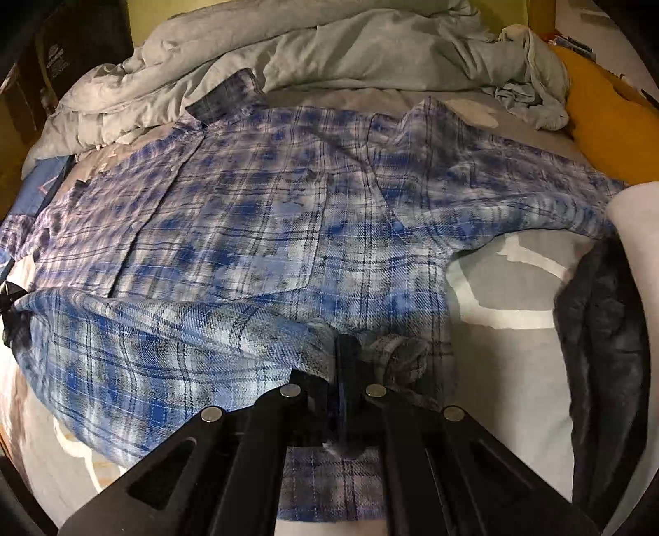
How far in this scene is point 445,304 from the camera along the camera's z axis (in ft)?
0.443

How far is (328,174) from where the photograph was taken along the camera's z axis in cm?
22.2

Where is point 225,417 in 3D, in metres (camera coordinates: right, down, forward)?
(-0.032, 0.045, 0.066)

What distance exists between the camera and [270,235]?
7.53 inches

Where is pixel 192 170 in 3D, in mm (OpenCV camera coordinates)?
(-173, -134, 271)

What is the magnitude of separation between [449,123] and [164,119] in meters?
0.590

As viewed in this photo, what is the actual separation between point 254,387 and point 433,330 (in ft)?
0.336

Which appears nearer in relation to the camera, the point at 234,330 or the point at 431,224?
the point at 234,330

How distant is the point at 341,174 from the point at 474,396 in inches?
7.99

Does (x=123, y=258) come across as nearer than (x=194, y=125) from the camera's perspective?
Yes

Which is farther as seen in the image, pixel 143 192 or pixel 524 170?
pixel 143 192

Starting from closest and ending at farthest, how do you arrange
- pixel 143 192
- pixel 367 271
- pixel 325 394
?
pixel 325 394 < pixel 367 271 < pixel 143 192

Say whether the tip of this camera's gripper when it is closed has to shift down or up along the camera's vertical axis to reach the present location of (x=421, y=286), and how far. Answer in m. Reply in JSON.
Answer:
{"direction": "up", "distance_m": 0.030}

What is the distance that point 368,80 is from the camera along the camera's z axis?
14.87 inches

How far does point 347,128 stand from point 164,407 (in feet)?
1.079

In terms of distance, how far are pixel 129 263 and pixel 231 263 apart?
12.6 centimetres

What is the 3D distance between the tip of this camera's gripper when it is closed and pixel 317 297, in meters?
0.035

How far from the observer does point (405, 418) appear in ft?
0.216

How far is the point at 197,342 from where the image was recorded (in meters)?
0.115

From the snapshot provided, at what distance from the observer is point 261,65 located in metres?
0.350

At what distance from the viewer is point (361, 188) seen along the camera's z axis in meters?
0.201

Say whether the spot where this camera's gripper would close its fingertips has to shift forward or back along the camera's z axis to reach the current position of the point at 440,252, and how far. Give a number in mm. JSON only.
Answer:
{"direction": "forward", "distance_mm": 21}

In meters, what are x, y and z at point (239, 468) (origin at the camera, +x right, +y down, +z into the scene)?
(-0.021, 0.047, 0.045)

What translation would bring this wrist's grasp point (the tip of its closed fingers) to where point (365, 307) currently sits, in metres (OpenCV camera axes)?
(0.020, -0.018, 0.015)

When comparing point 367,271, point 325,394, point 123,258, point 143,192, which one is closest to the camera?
point 325,394

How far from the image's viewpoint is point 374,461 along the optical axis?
3.94 inches

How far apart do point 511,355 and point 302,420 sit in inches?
5.13
